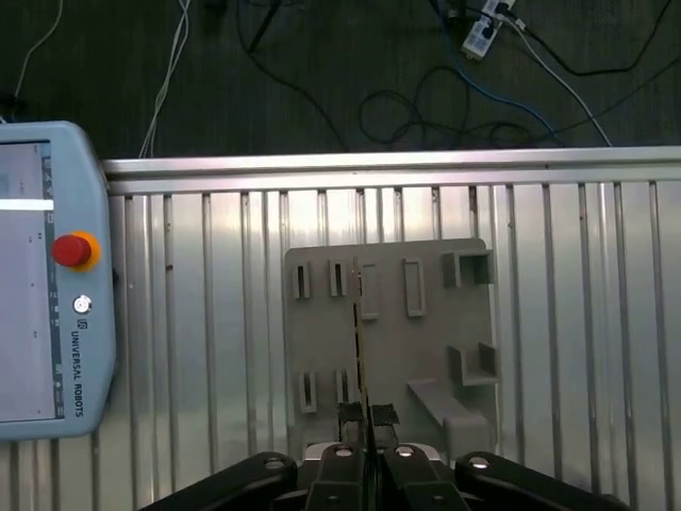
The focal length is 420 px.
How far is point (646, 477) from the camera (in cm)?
43.9
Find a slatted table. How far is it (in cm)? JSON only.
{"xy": [596, 320], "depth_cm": 44.4}
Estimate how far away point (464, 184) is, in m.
0.446
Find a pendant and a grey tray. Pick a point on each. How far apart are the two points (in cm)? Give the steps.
Pendant: at (53, 320), depth ≈ 39.0 cm
Grey tray: at (399, 352), depth ≈ 42.8 cm
Difference across the image ≈ 33.0 cm
Depth difference = 42.8 - 39.0 = 3.8 cm
Distance = √(difference across the image² + depth difference²) = √(33.0² + 3.8²) = 33.2 cm
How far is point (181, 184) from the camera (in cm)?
43.0
